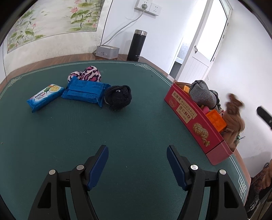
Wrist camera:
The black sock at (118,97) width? 0.055 metres.
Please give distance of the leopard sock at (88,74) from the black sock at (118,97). 0.105 metres.
